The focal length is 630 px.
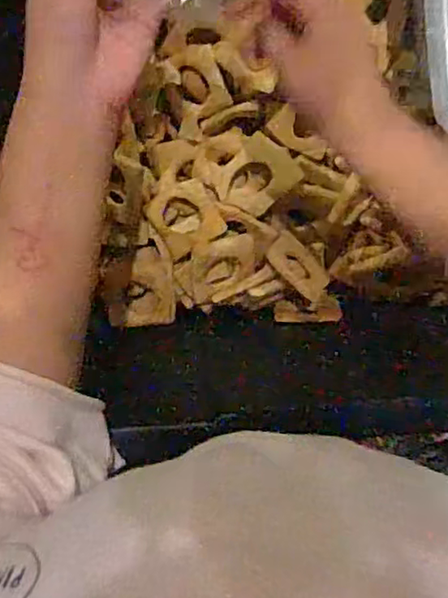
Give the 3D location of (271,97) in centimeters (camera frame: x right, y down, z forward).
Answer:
(3.8, -17.3, 52.7)

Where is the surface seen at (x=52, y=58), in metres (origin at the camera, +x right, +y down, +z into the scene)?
(-0.085, -0.119, 0.293)

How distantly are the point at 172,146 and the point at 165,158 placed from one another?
0.012m

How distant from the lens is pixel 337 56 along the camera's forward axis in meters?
0.505

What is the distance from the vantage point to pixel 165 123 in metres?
0.543

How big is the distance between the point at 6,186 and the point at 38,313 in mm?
66

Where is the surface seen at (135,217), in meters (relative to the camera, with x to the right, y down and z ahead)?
(-0.079, -0.073, 0.538)

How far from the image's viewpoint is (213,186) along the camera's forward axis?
537 mm

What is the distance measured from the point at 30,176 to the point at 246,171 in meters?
0.265

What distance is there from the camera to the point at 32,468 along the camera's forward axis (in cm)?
29.3

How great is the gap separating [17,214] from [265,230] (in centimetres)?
27.6

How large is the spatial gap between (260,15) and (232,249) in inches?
7.64

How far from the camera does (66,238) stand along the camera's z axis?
1.035ft

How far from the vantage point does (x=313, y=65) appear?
0.512m

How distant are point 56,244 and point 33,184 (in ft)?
0.105

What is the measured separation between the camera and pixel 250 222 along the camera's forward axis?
1.779 ft

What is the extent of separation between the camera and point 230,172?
1.759 feet

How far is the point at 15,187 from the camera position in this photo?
0.302 m
